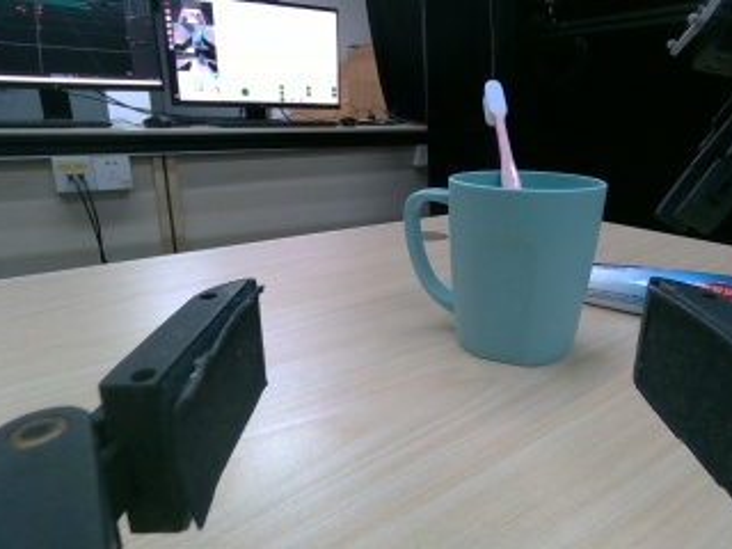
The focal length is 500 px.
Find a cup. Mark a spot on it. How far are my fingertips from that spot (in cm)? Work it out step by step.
Where the fingertips would meet: at (442, 307), depth ≈ 11.4 cm
Cup: at (522, 229), depth ≈ 24.9 cm
Forward = object depth − fingertip depth = 24.9 − 11.4 = 13.5 cm
Right of the fingertips ≈ 5.2 cm
Down from the fingertips ≈ -3.0 cm
Straight-line distance = √(forward² + right² + down²) = √(13.5² + 5.2² + (-3.0)²) = 14.8 cm
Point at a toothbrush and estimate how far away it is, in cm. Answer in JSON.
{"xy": [492, 101], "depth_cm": 33.3}
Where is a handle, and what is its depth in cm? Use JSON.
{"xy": [428, 195], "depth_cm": 30.2}
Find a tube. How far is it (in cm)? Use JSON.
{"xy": [616, 280], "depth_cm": 35.6}
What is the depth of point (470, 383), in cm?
26.3
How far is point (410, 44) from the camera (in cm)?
167.0
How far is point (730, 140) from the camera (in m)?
0.332
